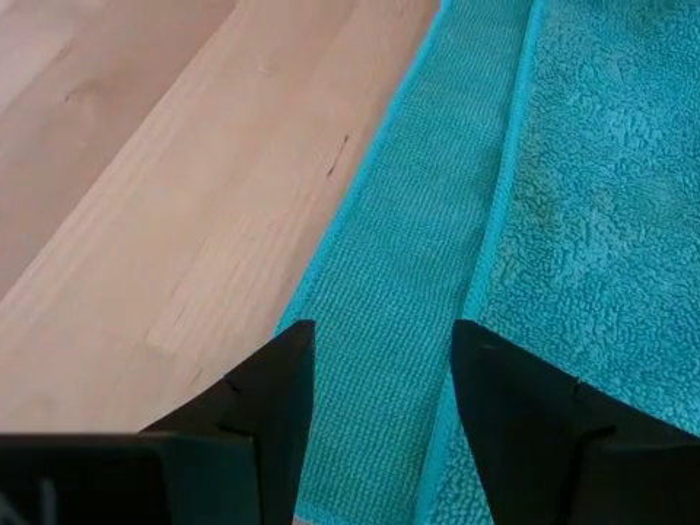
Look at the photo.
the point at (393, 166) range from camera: 7.3 inches
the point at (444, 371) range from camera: 6.1 inches
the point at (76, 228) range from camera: 6.4 inches
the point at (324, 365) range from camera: 6.0 inches
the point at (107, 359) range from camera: 5.7 inches
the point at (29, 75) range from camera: 7.3 inches
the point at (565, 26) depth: 8.9 inches
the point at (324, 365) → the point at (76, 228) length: 3.9 inches
